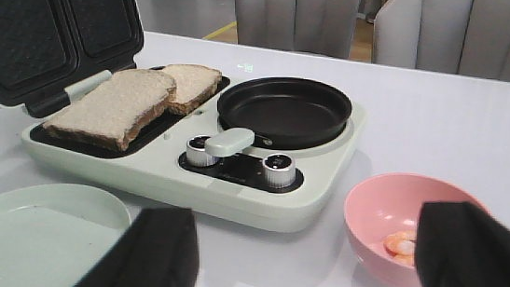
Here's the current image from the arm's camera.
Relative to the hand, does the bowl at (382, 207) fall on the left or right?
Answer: right
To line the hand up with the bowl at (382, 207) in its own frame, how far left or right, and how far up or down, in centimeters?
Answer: 7.9 centimetres to the right; 17.2 centimetres down
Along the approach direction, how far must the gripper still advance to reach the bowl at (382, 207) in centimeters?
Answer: ~29.0 centimetres
